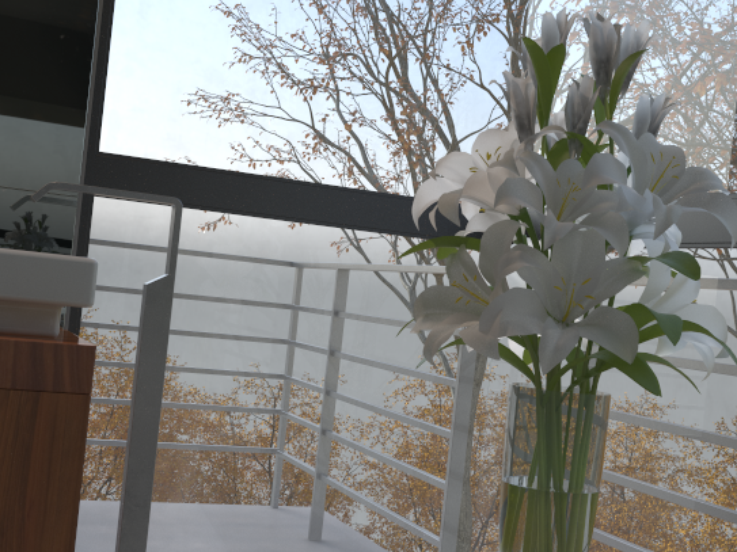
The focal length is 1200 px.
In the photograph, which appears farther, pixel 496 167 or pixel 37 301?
pixel 37 301

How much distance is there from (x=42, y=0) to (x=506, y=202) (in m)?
1.39

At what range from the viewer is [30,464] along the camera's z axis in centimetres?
205

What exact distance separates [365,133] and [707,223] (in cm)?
336

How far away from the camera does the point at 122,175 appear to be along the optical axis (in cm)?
258

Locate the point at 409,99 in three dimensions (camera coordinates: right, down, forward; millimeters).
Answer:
(671, -2870, 19655)

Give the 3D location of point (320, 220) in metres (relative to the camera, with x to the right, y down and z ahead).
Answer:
(-0.11, -0.12, 2.73)

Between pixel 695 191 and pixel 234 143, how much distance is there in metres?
3.75

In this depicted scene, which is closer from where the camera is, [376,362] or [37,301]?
[37,301]

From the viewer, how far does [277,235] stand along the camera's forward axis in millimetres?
5198

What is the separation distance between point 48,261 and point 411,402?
345cm

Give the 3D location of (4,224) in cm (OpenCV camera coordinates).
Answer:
(-73, -10, 248)

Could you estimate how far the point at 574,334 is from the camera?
1.47 metres

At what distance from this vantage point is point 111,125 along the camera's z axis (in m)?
4.91

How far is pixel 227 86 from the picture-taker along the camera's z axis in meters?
5.12

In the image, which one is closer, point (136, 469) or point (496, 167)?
point (496, 167)

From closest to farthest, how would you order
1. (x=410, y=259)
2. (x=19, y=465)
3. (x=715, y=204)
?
(x=715, y=204) < (x=19, y=465) < (x=410, y=259)

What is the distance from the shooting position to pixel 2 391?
80.1 inches

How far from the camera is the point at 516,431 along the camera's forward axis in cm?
160

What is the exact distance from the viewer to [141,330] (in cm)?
230

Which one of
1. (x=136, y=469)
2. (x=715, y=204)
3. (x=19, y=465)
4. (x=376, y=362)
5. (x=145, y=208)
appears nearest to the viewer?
(x=715, y=204)

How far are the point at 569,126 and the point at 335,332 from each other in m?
7.04

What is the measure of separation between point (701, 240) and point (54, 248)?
1.29 metres
